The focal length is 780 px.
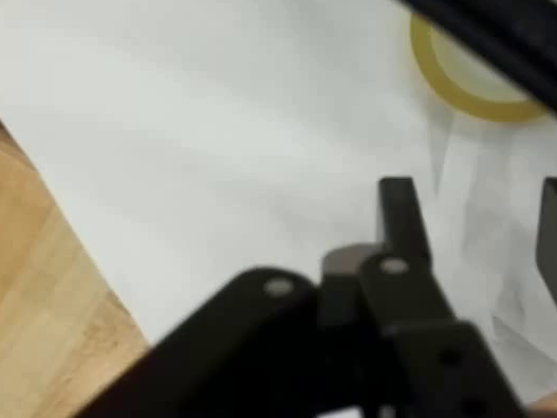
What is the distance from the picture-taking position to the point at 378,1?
0.19m

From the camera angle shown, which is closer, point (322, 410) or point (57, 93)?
point (322, 410)

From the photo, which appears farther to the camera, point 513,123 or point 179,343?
point 513,123

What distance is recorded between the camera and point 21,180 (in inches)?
9.20

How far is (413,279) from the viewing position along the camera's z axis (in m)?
0.12

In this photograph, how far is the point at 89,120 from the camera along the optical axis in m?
0.22

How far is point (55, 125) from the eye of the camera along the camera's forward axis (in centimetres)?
22.2

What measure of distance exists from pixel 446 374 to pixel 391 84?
0.386 ft

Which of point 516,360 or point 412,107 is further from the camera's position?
point 516,360

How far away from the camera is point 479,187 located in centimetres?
20.4

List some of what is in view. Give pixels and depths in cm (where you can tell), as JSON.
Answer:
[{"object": "yellow ring", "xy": [447, 87]}, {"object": "creased white napkin", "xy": [174, 74], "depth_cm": 20.9}]

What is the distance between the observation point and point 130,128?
0.22 metres

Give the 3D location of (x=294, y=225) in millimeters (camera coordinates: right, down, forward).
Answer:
(5, 5, 221)

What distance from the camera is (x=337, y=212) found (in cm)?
21.7

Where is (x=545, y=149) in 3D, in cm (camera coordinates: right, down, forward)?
(7.0, -1.5, 19.6)

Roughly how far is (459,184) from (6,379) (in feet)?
0.53

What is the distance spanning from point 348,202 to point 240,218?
0.03m

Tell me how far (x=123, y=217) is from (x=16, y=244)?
1.46 inches
